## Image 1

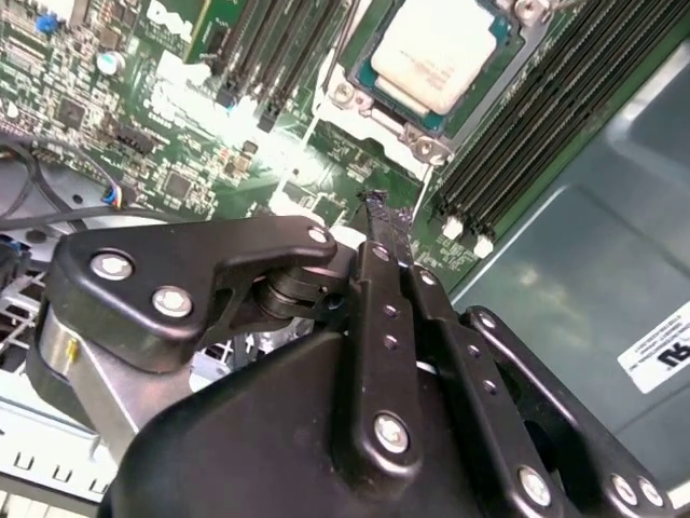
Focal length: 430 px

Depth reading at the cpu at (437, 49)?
about 181 mm
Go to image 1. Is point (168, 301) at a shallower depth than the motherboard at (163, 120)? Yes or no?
yes
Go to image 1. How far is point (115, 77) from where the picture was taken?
about 197 mm
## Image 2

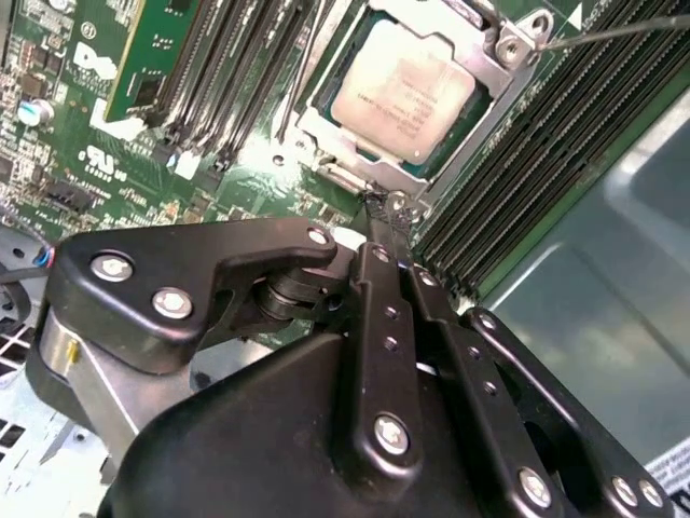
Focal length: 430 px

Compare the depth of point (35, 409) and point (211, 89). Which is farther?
point (35, 409)
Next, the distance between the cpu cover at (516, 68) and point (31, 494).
about 244 mm
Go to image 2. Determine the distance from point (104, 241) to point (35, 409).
about 184 mm
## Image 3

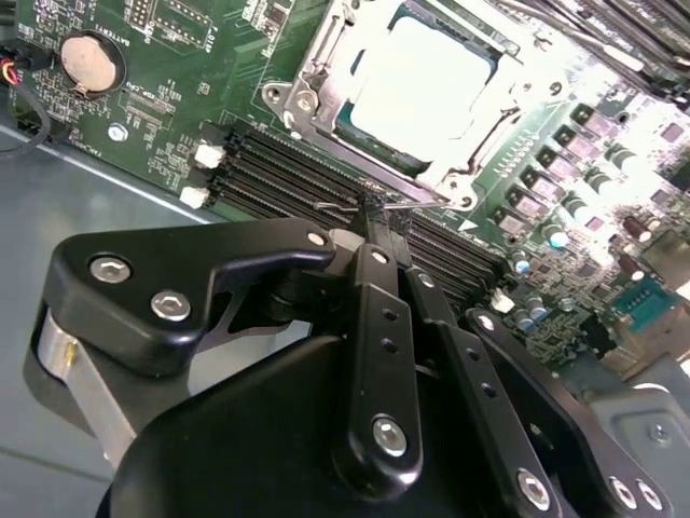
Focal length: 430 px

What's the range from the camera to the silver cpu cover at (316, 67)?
about 158 mm
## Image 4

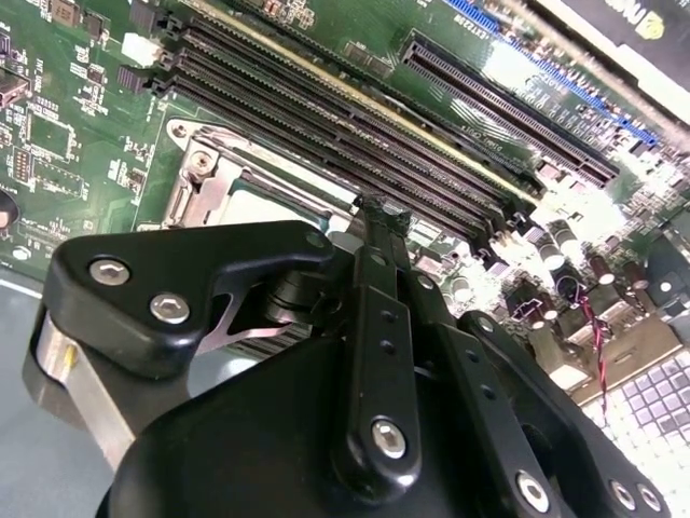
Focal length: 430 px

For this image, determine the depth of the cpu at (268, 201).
about 170 mm
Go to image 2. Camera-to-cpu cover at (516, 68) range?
about 156 mm
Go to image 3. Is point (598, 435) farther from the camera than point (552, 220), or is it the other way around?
point (552, 220)
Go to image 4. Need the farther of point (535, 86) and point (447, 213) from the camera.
point (447, 213)
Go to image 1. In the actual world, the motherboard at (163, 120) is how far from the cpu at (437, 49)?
about 132 mm
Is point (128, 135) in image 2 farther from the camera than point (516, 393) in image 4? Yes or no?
yes
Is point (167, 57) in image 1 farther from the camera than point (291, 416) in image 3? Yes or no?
yes
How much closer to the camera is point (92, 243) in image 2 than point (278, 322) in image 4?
35 mm
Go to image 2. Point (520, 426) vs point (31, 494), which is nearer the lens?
point (520, 426)
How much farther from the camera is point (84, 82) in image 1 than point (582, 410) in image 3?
101 mm
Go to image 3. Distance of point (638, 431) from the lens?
about 176 mm
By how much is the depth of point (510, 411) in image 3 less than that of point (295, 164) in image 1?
138 mm
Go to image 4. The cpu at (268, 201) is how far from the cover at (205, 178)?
about 27 mm
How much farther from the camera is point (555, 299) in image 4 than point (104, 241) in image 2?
129 mm
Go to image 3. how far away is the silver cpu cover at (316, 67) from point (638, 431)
about 196 mm
